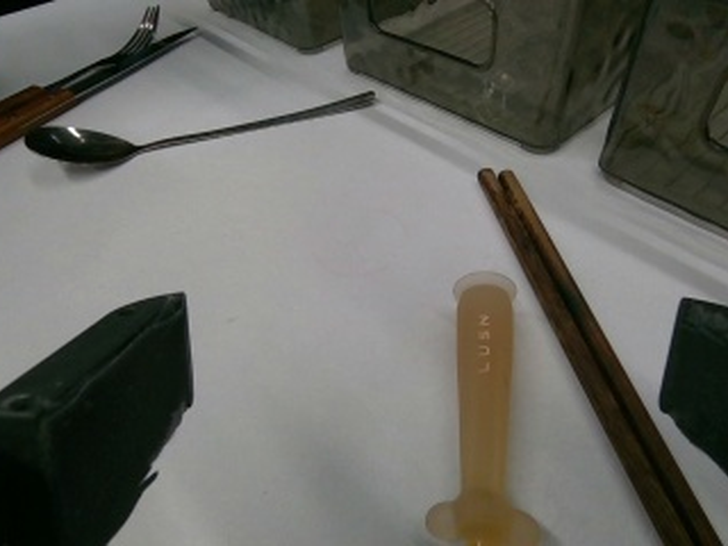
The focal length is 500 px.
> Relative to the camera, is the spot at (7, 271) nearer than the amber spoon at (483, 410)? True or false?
False.
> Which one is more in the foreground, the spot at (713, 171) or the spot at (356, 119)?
The spot at (713, 171) is nearer the lens.
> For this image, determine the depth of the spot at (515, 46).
Maybe 0.203 m.
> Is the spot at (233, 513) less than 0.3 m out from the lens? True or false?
True.
